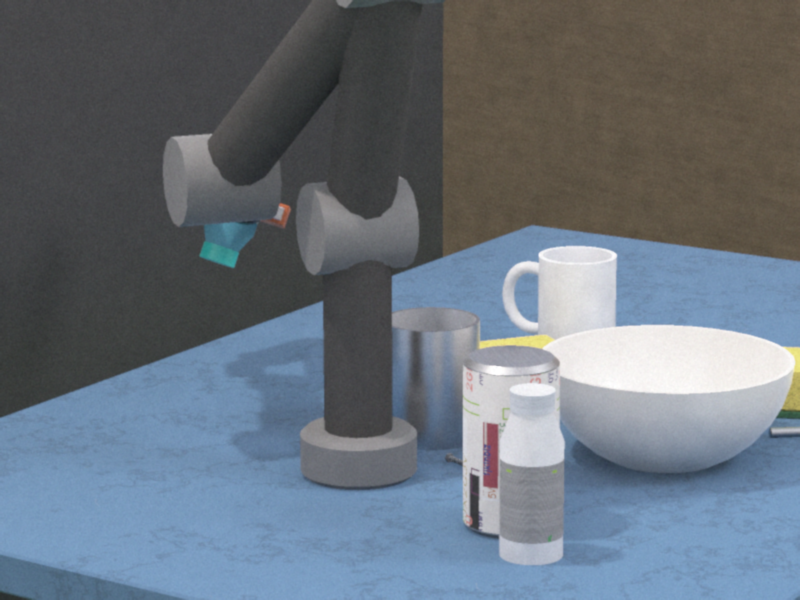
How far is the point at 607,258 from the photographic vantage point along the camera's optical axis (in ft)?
7.45

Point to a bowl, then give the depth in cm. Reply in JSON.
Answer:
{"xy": [669, 417], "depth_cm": 190.8}

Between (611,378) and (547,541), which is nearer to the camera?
(547,541)

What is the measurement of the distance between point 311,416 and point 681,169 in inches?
138.57

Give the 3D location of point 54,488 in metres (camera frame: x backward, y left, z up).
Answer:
(-1.941, 0.251, -0.137)

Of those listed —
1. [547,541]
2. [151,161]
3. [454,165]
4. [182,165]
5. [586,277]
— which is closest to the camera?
[547,541]

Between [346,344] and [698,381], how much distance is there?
0.31 meters

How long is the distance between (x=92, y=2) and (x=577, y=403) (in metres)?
0.65

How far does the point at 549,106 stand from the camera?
19.163 ft

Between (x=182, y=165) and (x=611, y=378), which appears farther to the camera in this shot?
(x=611, y=378)

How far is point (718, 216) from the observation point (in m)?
5.49

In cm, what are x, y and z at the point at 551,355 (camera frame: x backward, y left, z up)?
(-182.9, -10.4, -3.8)

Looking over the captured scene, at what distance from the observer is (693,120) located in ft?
18.06

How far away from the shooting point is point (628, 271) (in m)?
2.58

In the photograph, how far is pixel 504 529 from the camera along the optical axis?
5.855ft

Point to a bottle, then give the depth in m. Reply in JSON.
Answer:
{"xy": [531, 479], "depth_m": 1.765}

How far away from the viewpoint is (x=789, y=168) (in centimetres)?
531.7

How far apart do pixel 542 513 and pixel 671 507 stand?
157 millimetres

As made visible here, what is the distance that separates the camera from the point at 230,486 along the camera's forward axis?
1.94m
